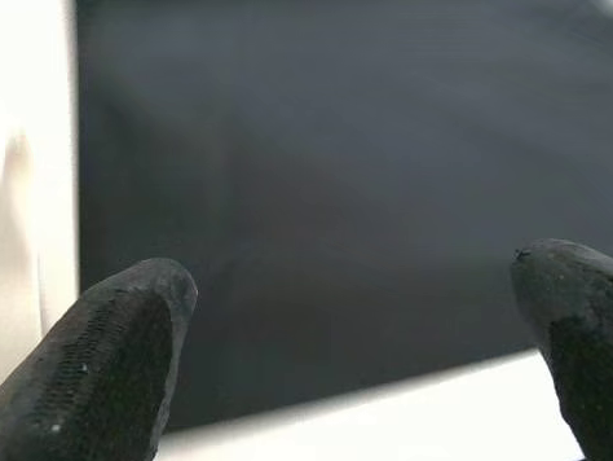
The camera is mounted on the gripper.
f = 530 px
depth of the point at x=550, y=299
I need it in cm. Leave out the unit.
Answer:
8.5
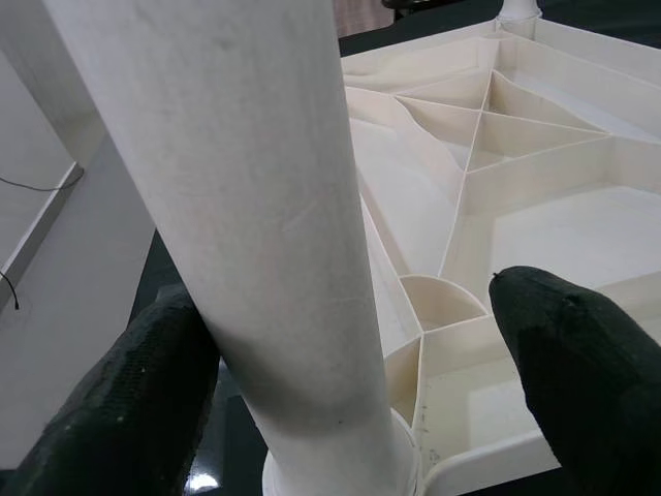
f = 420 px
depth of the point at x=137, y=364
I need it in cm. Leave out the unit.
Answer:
6.5
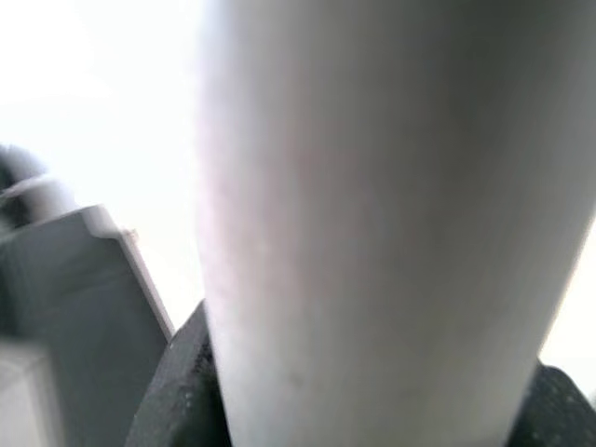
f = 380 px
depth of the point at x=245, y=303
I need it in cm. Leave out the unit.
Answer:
5.3
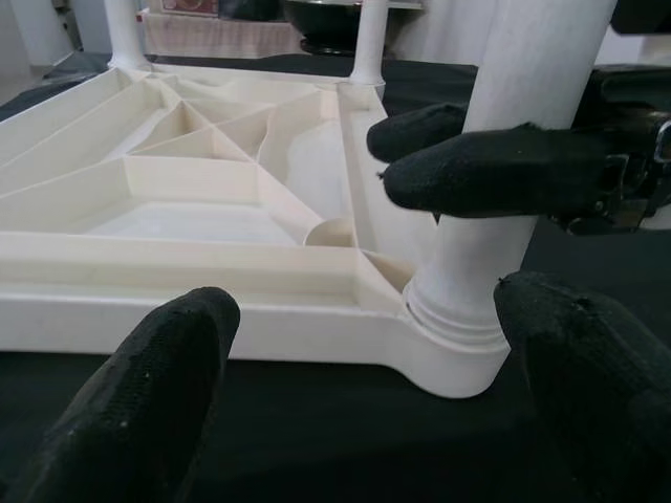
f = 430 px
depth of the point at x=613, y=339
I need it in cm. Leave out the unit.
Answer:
6.7
